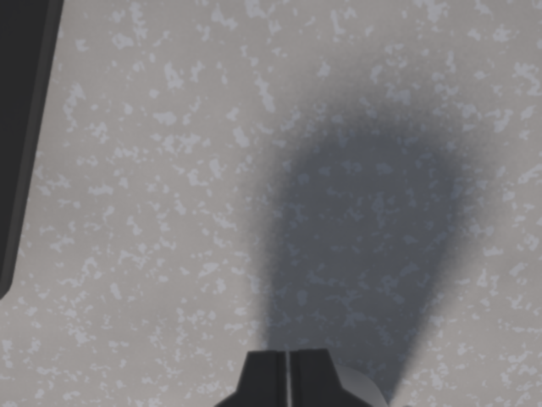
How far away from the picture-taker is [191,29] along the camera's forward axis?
0.522ft

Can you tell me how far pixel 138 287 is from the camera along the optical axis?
197mm

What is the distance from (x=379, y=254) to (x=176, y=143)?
3.44 inches

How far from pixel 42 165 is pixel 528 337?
8.02 inches

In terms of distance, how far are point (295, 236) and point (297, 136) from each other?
0.129 ft

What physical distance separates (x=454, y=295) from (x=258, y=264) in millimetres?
80

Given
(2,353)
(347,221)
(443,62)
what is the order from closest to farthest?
(443,62)
(347,221)
(2,353)

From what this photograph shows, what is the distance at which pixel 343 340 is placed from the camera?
0.208 metres

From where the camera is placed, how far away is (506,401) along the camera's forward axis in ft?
0.727

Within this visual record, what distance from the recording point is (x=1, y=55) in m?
0.154

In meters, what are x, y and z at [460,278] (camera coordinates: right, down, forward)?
(0.075, 0.030, 0.196)

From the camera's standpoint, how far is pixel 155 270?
194 mm

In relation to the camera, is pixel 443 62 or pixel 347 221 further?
pixel 347 221

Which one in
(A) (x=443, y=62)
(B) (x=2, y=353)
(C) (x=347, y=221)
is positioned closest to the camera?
(A) (x=443, y=62)

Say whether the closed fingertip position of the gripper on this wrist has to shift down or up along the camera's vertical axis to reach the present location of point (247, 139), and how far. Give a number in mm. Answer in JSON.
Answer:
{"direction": "up", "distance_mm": 61}

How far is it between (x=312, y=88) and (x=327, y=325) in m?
0.097

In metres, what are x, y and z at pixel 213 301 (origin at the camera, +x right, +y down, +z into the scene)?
(-0.023, 0.039, 0.200)

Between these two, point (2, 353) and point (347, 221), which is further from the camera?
point (2, 353)

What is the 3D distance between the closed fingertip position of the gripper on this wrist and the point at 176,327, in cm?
9.8

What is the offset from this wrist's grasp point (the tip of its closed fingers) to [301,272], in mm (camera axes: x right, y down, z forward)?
(8, -12, 77)

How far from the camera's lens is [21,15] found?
150 millimetres

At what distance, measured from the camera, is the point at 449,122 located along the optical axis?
0.172m

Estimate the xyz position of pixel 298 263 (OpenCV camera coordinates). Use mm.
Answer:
(11, 23, 193)

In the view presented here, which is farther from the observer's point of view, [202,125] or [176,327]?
[176,327]

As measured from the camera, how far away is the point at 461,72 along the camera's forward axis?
165 millimetres

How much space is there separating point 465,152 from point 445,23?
4.5 centimetres

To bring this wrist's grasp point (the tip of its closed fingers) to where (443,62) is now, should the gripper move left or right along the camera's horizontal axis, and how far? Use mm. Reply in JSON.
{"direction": "right", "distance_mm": 53}
